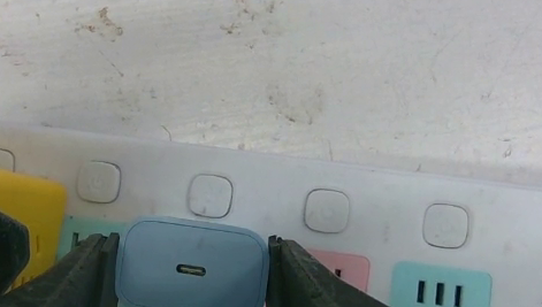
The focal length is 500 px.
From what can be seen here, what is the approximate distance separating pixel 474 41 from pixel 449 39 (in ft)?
0.034

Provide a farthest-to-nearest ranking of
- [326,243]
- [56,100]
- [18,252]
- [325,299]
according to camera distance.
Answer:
1. [56,100]
2. [326,243]
3. [18,252]
4. [325,299]

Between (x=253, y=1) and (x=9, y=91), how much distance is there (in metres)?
0.115

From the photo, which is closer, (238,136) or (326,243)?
(326,243)

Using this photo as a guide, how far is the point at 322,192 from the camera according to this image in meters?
0.182

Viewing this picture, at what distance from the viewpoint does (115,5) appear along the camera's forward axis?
0.219 metres

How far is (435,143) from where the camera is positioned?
21.8 cm

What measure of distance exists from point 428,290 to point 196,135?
0.355ft

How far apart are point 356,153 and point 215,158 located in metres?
0.064

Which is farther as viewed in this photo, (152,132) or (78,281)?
(152,132)

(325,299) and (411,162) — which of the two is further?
(411,162)

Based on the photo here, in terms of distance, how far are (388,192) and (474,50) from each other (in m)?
0.082

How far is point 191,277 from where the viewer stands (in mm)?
134

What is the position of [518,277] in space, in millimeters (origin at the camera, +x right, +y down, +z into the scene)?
(84, 43, 181)

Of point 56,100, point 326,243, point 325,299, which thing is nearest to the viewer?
point 325,299

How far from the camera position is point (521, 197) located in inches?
7.31

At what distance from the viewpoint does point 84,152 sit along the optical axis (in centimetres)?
18.0

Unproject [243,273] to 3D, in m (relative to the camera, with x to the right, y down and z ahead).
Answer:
(-0.008, 0.033, 0.135)

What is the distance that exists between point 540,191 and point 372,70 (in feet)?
0.256

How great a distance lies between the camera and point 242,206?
180 mm

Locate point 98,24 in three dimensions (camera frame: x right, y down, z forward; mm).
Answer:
(-77, -57, 217)

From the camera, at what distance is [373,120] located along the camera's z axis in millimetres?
218

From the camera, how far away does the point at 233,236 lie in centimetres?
13.7
